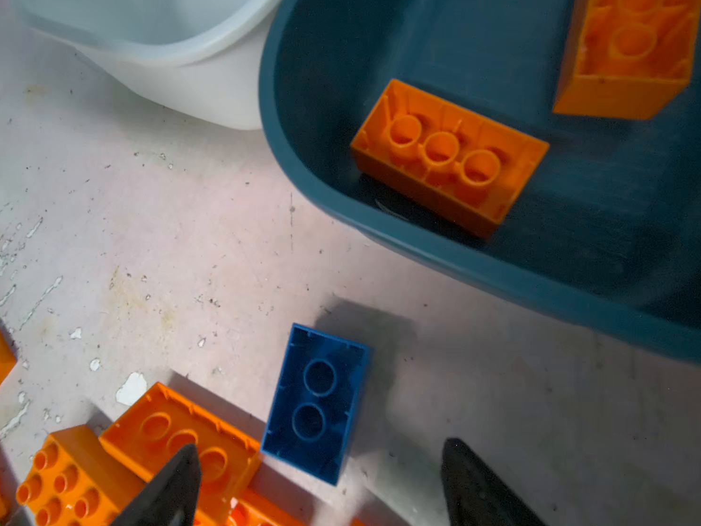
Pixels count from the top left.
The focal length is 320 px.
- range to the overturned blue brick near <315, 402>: 12.5 cm
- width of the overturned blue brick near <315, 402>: 3.3 cm
